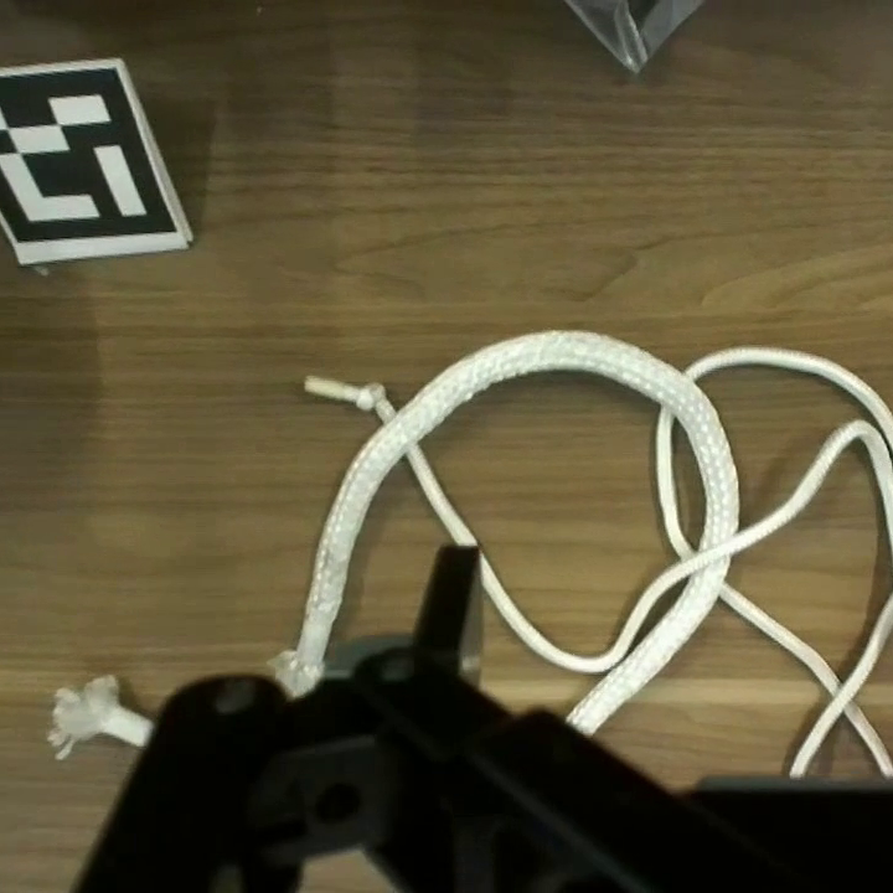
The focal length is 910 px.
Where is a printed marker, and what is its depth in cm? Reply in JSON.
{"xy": [57, 163], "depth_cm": 31.4}
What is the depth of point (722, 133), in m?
0.330
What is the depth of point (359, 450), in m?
0.371
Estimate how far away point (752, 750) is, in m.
0.425
